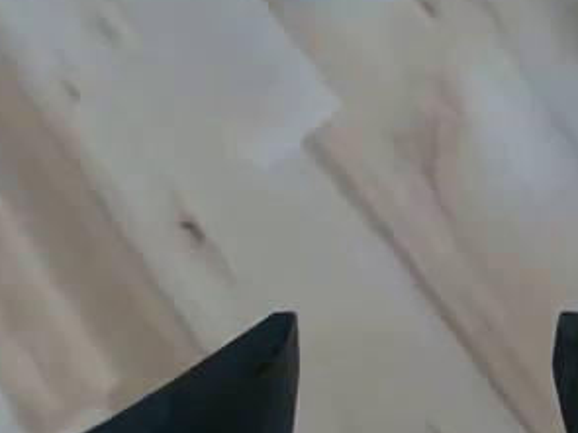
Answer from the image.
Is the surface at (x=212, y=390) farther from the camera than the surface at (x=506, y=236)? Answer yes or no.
no
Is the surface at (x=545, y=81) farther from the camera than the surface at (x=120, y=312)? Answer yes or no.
no
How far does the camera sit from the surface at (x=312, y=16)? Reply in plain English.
The surface at (x=312, y=16) sits about 23.9 cm away.
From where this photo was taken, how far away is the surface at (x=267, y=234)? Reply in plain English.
Somewhere near 23.6 cm.
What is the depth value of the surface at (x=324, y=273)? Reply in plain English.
Estimated at 22.9 cm.
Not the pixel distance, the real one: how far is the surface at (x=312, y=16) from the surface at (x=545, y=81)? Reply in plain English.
Around 8.8 cm.
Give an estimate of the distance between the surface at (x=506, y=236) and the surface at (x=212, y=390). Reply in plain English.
About 15.9 cm.
